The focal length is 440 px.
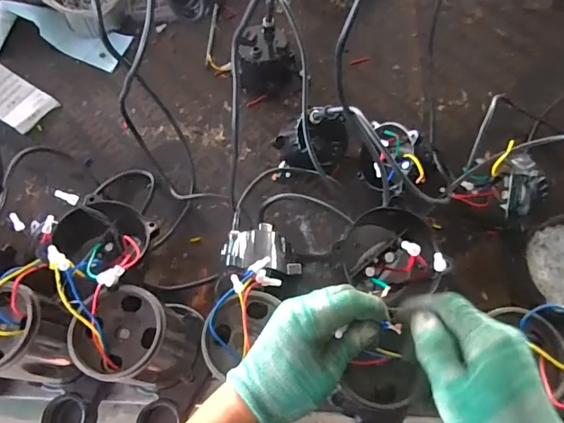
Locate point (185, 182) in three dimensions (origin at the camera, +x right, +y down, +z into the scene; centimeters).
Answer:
(-14.8, -4.5, 69.4)

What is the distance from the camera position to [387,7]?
806 millimetres

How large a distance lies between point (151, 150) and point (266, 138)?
18.2cm

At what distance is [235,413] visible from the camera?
34.5 centimetres

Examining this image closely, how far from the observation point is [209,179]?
2.335 feet

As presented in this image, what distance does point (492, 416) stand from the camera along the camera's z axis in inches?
11.31

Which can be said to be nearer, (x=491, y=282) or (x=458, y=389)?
(x=458, y=389)

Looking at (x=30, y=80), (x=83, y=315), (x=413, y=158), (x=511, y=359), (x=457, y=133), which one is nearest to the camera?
(x=511, y=359)

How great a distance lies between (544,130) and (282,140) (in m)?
0.403

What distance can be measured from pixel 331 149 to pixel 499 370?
405mm

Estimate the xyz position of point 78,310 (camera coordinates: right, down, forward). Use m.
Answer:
(-0.196, 0.096, 0.437)

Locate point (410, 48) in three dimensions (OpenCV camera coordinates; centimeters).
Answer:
(22.4, -28.4, 76.9)

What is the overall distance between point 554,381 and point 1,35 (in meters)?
0.973

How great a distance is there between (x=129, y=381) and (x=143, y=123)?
40.7 cm

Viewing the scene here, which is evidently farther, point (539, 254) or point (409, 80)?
point (409, 80)

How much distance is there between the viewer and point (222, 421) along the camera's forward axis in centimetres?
33.9

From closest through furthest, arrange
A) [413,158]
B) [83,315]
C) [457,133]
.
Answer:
1. [83,315]
2. [413,158]
3. [457,133]

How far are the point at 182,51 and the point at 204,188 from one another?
0.842 ft

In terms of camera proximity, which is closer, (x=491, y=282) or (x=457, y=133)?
(x=491, y=282)

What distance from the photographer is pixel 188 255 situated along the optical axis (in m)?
0.662

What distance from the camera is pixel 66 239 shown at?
0.487 m

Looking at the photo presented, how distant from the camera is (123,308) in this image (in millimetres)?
470

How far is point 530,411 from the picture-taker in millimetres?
284
